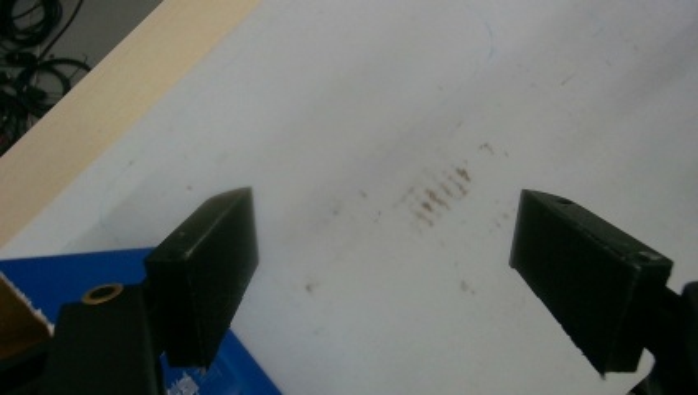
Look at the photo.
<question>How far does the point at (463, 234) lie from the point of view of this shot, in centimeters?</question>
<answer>33.1 centimeters</answer>
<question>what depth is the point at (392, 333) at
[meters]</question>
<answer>0.332 meters</answer>
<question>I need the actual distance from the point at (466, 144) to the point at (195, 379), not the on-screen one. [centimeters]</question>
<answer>29.7 centimeters</answer>
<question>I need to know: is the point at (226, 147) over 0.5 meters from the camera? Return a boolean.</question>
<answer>false</answer>
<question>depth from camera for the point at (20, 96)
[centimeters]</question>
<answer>123.9 centimeters</answer>
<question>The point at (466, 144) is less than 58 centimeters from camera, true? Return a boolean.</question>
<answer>true</answer>
